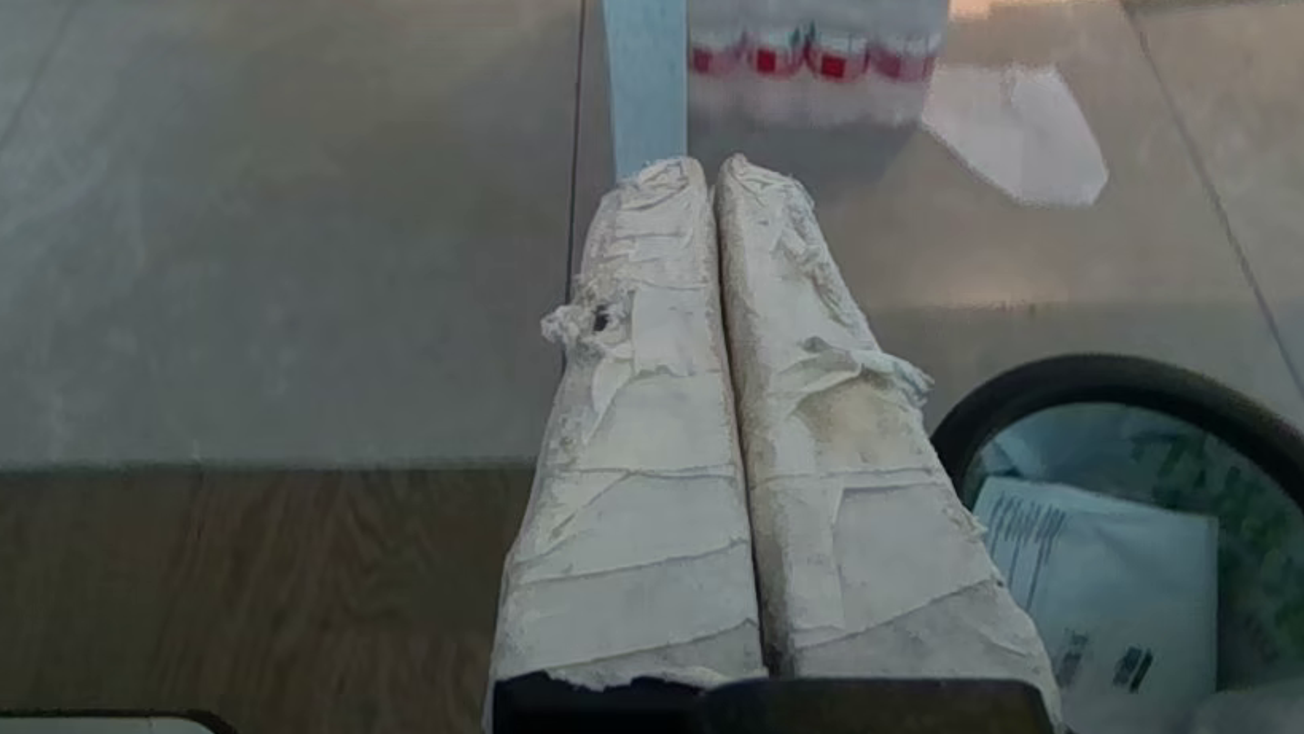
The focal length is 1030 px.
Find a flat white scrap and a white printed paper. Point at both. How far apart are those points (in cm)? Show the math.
Flat white scrap: at (1022, 139), depth ≈ 104.5 cm
White printed paper: at (1094, 615), depth ≈ 55.6 cm
Offset across the image ≈ 35.2 cm
Depth offset = 104.5 − 55.6 = 48.9 cm
Distance = √(offset across the image² + depth offset²) = √(35.2² + 48.9²) = 60.3 cm
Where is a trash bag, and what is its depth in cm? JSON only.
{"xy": [1269, 599], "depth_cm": 53.2}
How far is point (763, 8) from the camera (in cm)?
97.7
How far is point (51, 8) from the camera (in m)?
1.231
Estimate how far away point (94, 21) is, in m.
1.210
